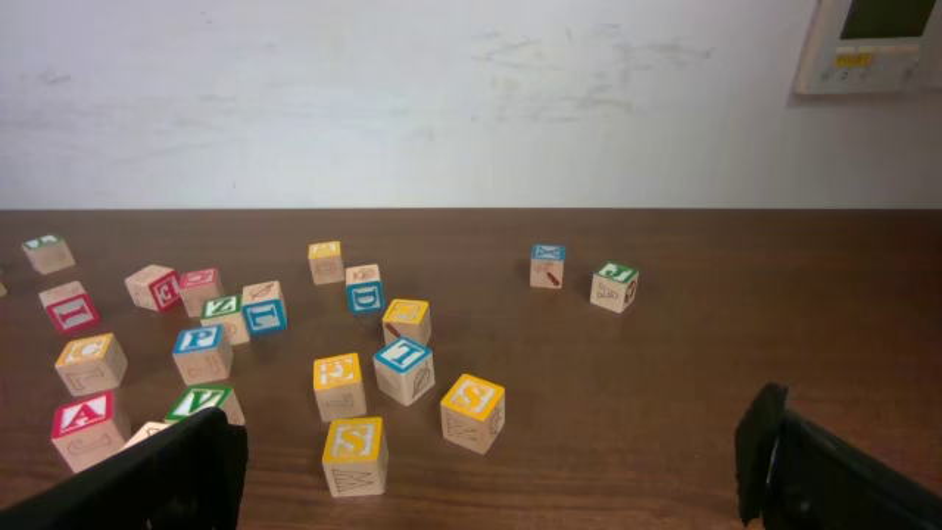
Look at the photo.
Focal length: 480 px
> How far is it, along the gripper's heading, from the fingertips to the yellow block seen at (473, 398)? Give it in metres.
0.16
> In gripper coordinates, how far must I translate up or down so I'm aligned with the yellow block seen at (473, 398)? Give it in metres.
down: 0.13
